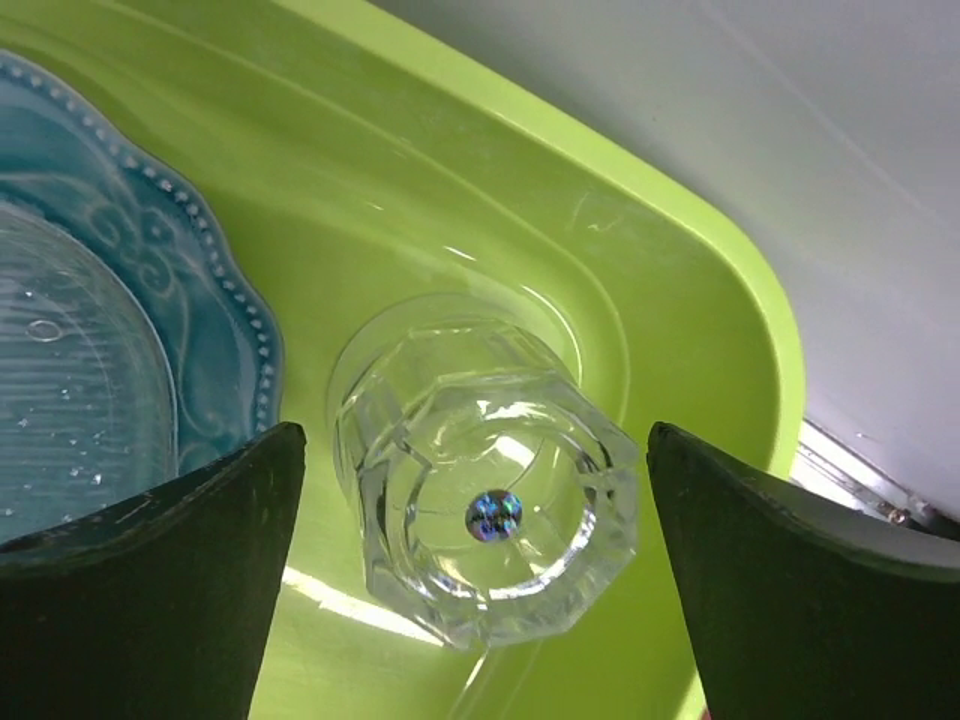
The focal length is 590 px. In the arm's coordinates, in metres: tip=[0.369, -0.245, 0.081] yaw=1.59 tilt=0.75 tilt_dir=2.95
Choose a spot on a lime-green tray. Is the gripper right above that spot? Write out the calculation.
Lime-green tray: pixel (371, 171)
Spot straight below the gripper: (478, 442)
Gap right in the image: about -0.024 m
Gap up in the image: about 0.074 m
Image right, in the arm's axes = (cos(yaw), sin(yaw)) = (cos(1.59), sin(1.59)) = (-0.019, 1.000)
Image up, in the arm's axes = (-sin(yaw), cos(yaw)) = (-1.000, -0.019)
Move = gap right * image right + gap up * image up = -0.024 * (-0.019, 1.000) + 0.074 * (-1.000, -0.019) = (-0.074, -0.025) m
New position = tip + move = (0.369, -0.245) + (-0.074, -0.025) = (0.295, -0.270) m
Length of the move = sqrt((-0.074)^2 + (-0.025)^2) = 0.078 m
Lined up (within 0.02 m)? 0.078 >= 0.02, so no
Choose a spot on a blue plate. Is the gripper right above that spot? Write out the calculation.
Blue plate: pixel (141, 351)
Spot straight below the gripper: (478, 442)
Gap right in the image: about -0.091 m
Gap up in the image: about 0.022 m
Image right, in the arm's axes = (cos(yaw), sin(yaw)) = (cos(1.59), sin(1.59)) = (-0.019, 1.000)
Image up, in the arm's axes = (-sin(yaw), cos(yaw)) = (-1.000, -0.019)
Move = gap right * image right + gap up * image up = -0.091 * (-0.019, 1.000) + 0.022 * (-1.000, -0.019) = (-0.020, -0.091) m
New position = tip + move = (0.369, -0.245) + (-0.020, -0.091) = (0.349, -0.336) m
Length of the move = sqrt((-0.020)^2 + (-0.091)^2) = 0.093 m
Lined up (within 0.02 m)? 0.093 >= 0.02, so no
